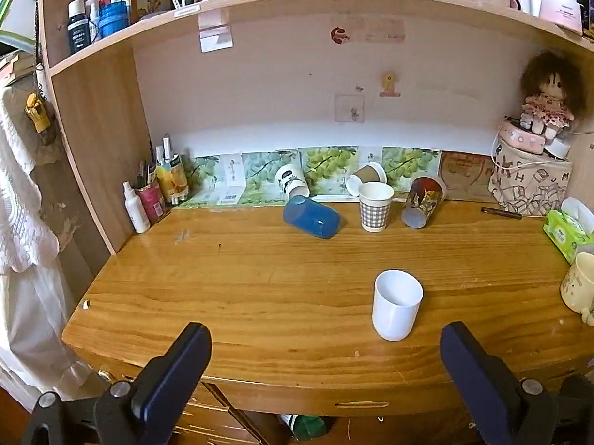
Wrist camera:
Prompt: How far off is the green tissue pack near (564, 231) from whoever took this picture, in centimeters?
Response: 48.9 cm.

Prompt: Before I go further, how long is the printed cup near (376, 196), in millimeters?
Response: 100 mm.

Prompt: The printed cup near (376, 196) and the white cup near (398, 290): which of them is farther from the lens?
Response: The printed cup.

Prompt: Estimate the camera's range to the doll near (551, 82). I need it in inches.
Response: 17.8 in.

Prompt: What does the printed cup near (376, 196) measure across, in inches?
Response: 2.2 in.

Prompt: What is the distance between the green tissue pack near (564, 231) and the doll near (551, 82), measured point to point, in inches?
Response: 13.5 in.

